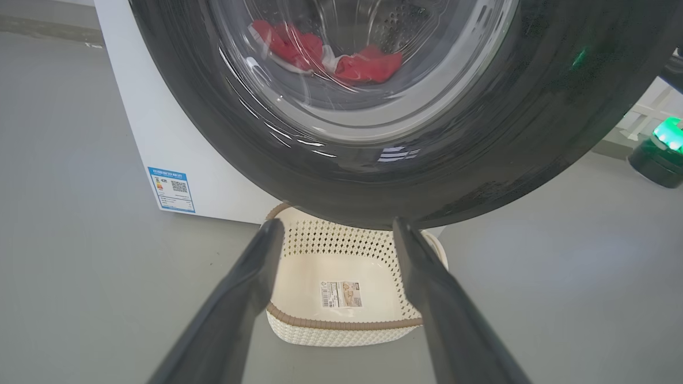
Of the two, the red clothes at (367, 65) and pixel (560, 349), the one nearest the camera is the red clothes at (367, 65).
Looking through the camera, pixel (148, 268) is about 49.9 centimeters away.
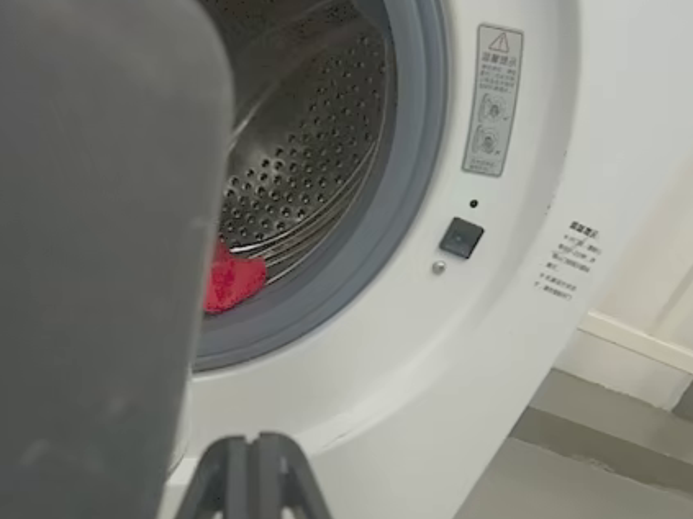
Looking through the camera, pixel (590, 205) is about 47.6 centimeters away.
